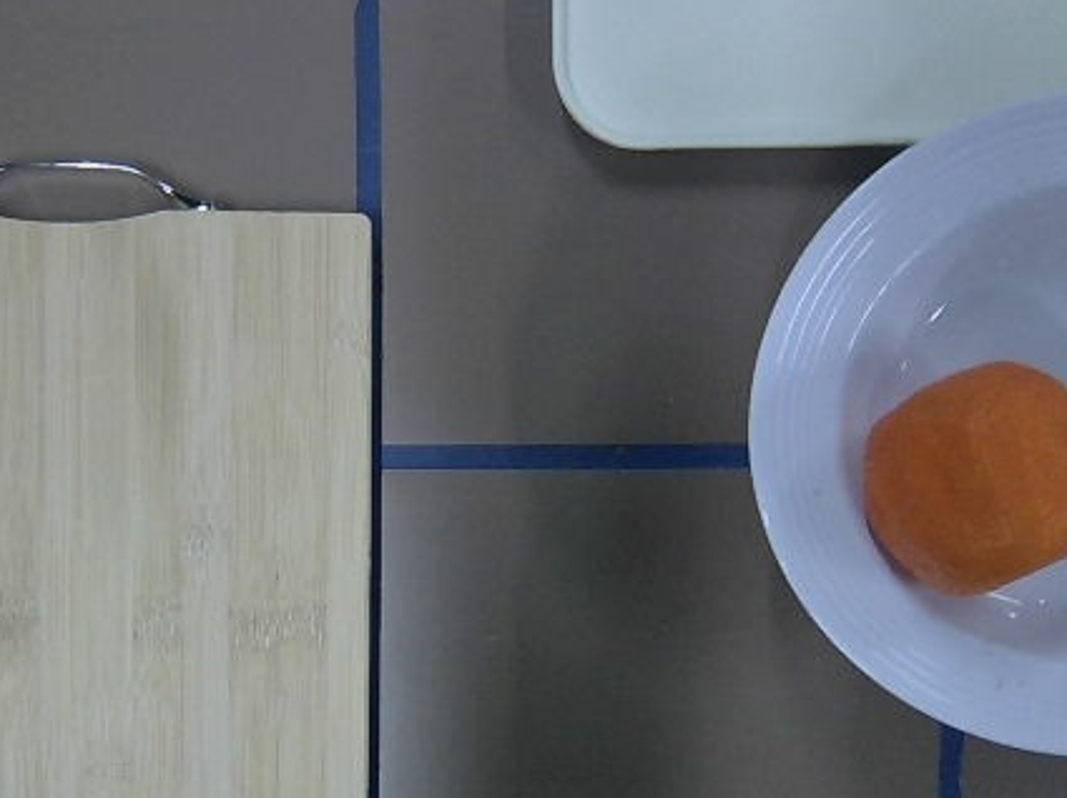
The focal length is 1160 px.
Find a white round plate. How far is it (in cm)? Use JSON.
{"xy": [1053, 237], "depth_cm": 43.5}
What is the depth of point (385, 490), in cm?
46.5
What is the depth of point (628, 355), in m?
0.46
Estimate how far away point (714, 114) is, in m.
0.45
